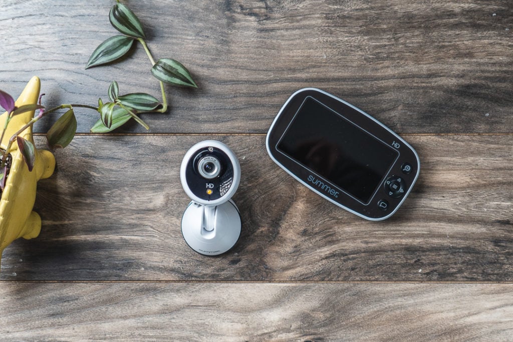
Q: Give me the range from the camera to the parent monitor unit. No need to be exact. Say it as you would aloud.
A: sixty-one centimetres
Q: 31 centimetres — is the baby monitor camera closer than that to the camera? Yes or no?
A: no
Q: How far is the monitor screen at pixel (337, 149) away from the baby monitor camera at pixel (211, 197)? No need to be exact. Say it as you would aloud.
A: fifteen centimetres
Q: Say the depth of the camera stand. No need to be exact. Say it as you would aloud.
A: fifty-eight centimetres
